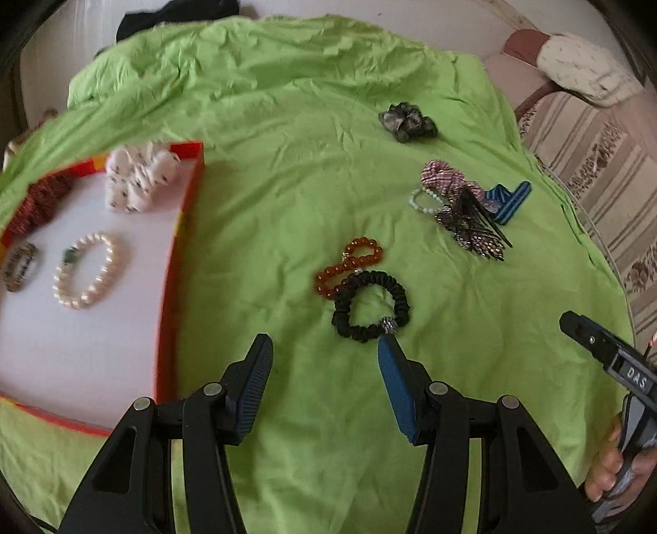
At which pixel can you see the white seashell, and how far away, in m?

no white seashell in view

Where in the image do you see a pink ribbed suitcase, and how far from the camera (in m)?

no pink ribbed suitcase in view

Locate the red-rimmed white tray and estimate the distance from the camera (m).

(x=166, y=288), 0.12 m

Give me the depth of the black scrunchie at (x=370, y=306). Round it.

0.17 m

